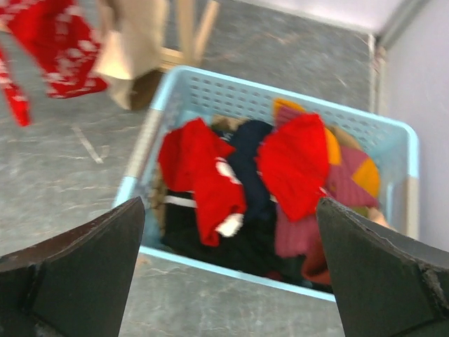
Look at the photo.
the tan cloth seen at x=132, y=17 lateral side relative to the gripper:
left
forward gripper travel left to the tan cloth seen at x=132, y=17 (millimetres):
224
